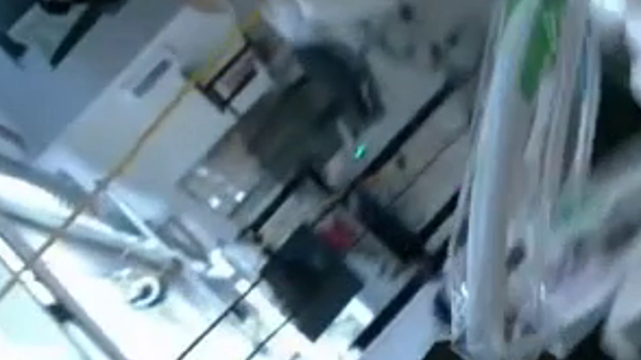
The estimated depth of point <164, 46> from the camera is 4.51 m.
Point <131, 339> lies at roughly 3.89 m from the camera.
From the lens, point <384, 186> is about 3.24 m away.
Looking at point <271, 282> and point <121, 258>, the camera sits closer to point <271, 282>.
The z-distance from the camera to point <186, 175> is 4.46 m.
